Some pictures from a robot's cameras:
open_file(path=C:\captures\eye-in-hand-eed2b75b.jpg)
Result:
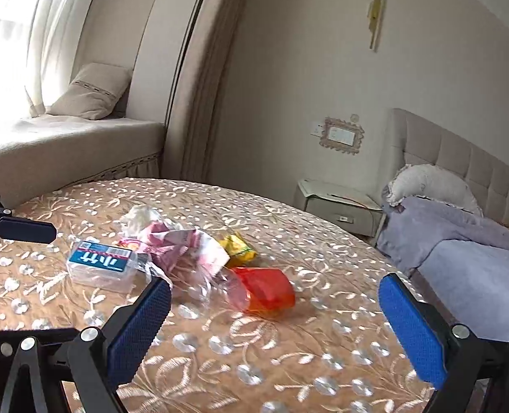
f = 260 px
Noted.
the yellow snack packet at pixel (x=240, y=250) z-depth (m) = 0.361
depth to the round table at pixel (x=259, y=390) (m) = 0.186
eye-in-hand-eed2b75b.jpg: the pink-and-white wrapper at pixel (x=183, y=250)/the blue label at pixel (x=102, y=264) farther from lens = pink-and-white wrapper
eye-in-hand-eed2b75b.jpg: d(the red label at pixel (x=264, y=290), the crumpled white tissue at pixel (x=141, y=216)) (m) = 0.225
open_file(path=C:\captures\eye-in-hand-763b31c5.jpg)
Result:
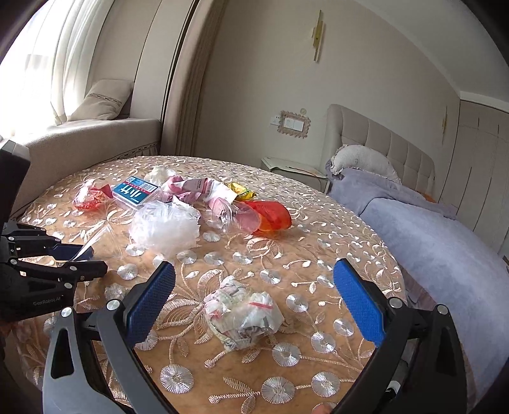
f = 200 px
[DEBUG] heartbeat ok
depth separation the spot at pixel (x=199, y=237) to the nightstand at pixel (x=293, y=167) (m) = 1.129
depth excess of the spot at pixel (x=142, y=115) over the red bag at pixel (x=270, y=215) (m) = 0.712
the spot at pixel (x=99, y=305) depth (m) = 0.120
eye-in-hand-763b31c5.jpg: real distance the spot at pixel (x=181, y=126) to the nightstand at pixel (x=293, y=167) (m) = 0.819
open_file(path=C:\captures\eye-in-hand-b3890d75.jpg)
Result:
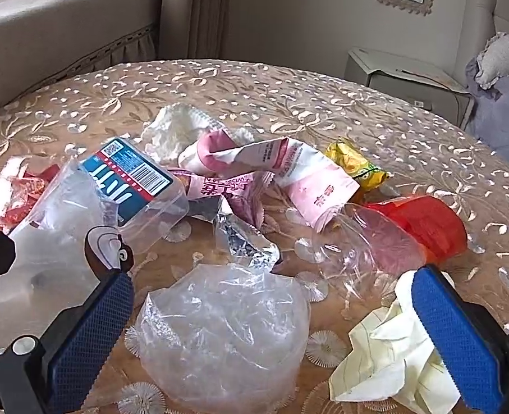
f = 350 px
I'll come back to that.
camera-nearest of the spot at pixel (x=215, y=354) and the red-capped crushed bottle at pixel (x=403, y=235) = spot at pixel (x=215, y=354)
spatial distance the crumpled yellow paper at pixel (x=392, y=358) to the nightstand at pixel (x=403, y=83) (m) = 1.208
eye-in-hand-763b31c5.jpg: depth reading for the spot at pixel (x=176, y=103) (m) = 0.920
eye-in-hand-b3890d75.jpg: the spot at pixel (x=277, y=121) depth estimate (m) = 0.416
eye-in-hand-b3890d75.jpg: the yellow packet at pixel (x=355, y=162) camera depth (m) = 0.291
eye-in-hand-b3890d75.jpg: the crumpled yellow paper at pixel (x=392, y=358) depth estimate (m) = 0.139
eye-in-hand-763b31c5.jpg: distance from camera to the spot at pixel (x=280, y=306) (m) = 0.181
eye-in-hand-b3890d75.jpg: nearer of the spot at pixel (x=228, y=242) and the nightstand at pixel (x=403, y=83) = spot at pixel (x=228, y=242)
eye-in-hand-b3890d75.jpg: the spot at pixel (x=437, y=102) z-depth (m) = 1.149
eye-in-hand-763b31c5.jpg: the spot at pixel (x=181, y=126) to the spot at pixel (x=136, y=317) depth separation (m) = 0.964
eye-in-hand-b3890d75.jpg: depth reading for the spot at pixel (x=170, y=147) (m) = 0.290
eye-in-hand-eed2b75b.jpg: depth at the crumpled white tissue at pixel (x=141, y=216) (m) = 0.372
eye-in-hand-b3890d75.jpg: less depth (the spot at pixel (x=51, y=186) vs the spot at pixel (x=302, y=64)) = spot at pixel (x=51, y=186)
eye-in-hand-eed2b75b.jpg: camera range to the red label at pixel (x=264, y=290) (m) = 0.271
